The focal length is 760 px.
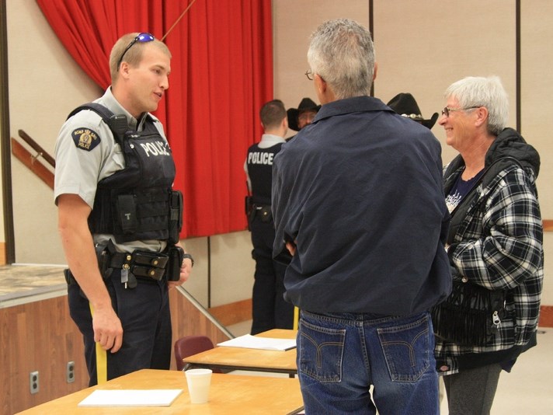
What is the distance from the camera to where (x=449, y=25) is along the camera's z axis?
703 centimetres

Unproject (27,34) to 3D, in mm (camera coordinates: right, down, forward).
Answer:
(-1565, -1086, 4794)

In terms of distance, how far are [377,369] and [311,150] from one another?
476 mm

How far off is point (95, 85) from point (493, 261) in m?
3.79

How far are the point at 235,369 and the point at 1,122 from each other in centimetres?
272

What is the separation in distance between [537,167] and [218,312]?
4771mm

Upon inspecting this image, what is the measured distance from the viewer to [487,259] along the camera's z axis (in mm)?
2225

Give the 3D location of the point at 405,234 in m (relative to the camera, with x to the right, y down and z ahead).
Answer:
(0.26, 0.06, 1.57)

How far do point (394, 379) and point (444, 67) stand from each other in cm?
587

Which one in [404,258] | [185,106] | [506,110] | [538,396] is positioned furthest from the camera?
[185,106]

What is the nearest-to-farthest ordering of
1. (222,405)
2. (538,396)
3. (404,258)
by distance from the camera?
1. (404,258)
2. (222,405)
3. (538,396)

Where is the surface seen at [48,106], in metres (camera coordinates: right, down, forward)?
(-1.49, -0.66, 4.98)

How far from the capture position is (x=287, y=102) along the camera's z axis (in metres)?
7.76

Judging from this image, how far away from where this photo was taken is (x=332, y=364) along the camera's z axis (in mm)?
1599

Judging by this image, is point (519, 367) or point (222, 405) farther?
point (519, 367)

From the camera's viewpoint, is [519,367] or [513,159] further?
[519,367]

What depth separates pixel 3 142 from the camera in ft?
15.3

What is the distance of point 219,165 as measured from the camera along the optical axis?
6.70 m

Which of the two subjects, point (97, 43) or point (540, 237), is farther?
point (97, 43)

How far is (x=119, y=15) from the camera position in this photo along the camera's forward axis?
17.7ft

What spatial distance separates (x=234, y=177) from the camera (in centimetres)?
693

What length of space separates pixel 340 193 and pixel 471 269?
0.83 metres

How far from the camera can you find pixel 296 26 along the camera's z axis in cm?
774
